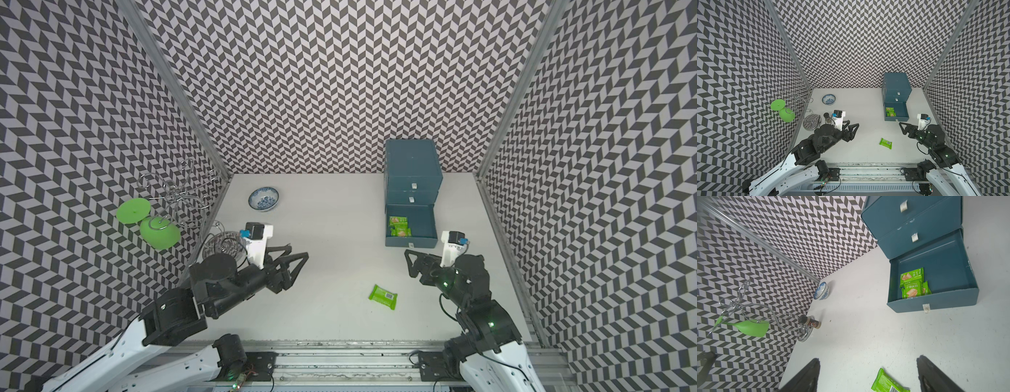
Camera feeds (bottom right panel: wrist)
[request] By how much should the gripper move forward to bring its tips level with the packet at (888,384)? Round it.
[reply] Approx. 0.08 m.
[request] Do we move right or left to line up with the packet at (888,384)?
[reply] The answer is right.
